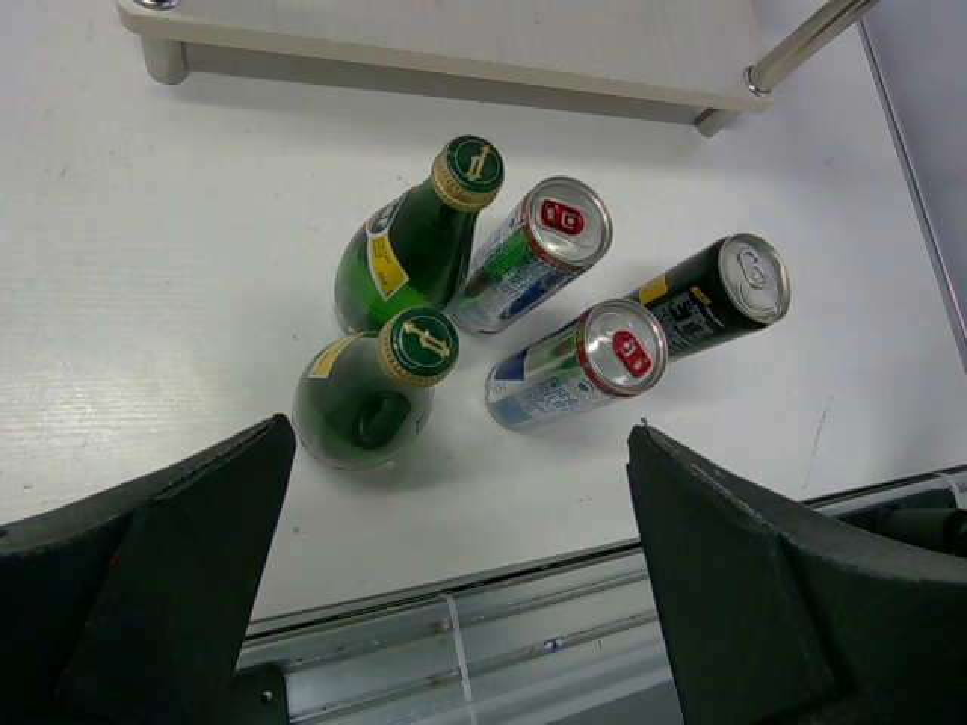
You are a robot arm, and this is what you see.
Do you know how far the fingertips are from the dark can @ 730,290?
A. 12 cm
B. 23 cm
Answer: B. 23 cm
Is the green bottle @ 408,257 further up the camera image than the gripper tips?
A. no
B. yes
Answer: B. yes
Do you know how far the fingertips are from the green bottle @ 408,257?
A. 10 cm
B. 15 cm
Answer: B. 15 cm
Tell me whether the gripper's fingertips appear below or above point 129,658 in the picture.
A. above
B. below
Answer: A. above
